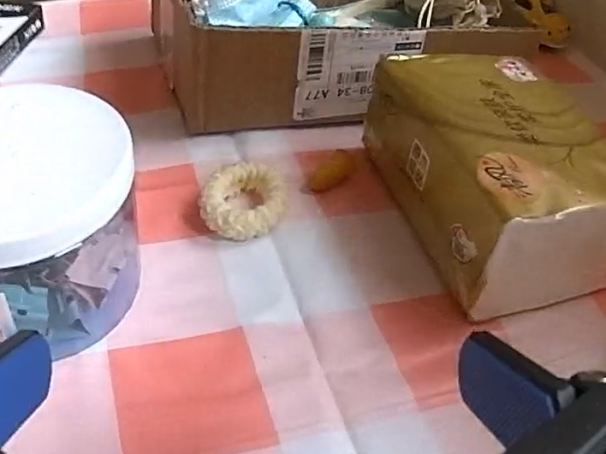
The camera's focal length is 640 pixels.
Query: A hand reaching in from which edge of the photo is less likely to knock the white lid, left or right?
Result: Right
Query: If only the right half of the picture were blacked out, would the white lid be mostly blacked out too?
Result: No
